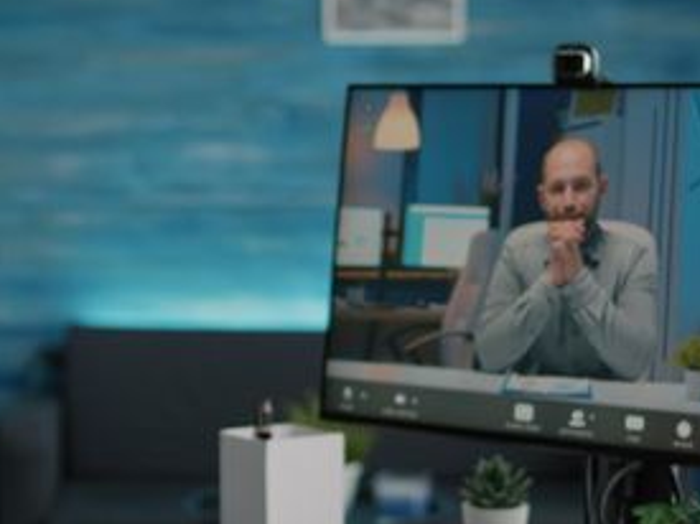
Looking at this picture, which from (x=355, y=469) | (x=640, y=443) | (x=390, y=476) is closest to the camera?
(x=640, y=443)

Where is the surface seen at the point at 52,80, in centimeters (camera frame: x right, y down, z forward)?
(-76, -47, 531)

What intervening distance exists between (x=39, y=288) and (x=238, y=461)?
3.30m

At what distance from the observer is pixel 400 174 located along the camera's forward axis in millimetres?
2173

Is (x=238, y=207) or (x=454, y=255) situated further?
(x=238, y=207)

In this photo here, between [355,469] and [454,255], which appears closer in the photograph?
[454,255]

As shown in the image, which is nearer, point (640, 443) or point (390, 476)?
point (640, 443)

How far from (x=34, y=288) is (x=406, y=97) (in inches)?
130

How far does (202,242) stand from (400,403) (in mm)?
3245

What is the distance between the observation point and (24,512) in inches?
181

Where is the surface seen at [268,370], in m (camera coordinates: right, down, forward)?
(-0.20, 0.27, 5.11)

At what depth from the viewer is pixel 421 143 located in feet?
7.09

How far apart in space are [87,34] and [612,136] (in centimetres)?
343

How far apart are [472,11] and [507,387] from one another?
3375 mm

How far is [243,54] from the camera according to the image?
534cm

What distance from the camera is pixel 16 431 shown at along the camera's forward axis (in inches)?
183

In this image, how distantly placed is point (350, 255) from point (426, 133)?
0.16 m

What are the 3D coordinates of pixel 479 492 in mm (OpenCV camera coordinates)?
(134, 238, 2172)

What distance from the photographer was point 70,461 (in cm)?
509

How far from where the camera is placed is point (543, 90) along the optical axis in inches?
82.1

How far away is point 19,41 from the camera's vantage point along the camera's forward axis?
529 centimetres

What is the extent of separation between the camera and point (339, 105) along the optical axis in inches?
213

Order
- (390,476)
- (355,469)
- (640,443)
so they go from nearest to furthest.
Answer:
1. (640,443)
2. (355,469)
3. (390,476)
